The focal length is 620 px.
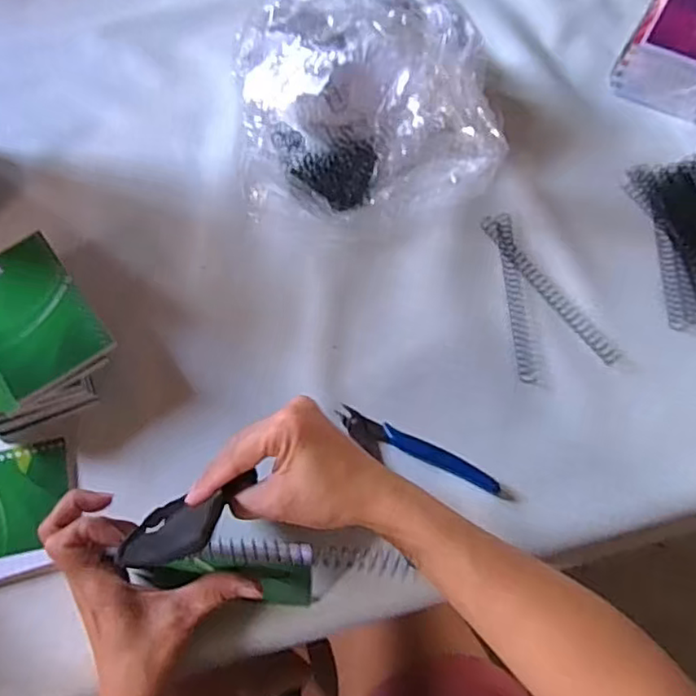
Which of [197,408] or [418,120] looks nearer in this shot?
[197,408]

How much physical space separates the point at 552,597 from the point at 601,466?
148 mm

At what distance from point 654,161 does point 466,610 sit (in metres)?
0.447

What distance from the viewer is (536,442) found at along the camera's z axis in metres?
0.479

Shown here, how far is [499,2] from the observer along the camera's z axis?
2.356ft

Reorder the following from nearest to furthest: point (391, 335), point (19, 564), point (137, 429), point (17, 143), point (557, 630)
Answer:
1. point (557, 630)
2. point (19, 564)
3. point (137, 429)
4. point (391, 335)
5. point (17, 143)

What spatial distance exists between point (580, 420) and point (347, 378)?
0.175 m

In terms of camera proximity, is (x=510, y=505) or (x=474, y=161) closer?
(x=510, y=505)

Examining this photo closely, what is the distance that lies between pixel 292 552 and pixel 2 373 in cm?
24.9

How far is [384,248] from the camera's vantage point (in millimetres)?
544

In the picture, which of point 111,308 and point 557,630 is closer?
point 557,630

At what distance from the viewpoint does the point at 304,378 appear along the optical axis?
495 mm

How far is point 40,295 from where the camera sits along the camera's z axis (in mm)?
449

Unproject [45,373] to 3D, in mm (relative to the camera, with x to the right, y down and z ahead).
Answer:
(-220, 19, 425)

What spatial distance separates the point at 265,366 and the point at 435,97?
0.265 metres

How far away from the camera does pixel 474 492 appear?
46.0cm

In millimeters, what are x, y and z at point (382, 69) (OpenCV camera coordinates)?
(27, -241, 546)

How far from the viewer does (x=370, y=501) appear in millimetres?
360

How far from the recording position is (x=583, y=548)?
45.0cm

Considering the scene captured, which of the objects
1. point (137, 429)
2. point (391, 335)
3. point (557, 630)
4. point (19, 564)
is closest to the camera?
point (557, 630)

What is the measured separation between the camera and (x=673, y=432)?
0.492 m

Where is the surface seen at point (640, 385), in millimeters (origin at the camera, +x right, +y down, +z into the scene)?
(221, 29, 511)

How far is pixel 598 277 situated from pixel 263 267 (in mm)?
282
